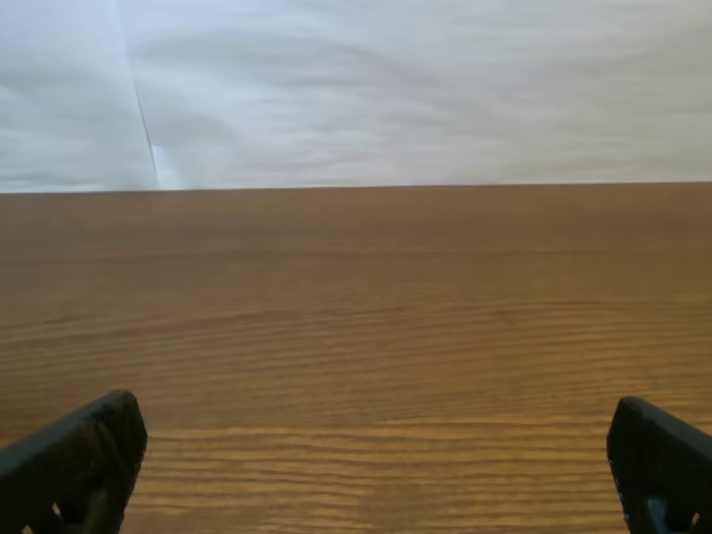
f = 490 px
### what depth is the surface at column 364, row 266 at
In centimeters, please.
The camera is 47.1 centimeters from the surface at column 364, row 266.

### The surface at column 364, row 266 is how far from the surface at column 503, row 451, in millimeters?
Roughly 228 millimeters.

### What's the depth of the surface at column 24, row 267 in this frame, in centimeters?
48.0 centimeters or so.

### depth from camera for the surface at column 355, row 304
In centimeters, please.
Roughly 42.1 centimeters from the viewpoint.

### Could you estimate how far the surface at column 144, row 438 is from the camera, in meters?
Roughly 0.102 meters.

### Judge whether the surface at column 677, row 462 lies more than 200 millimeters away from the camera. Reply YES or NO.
NO.

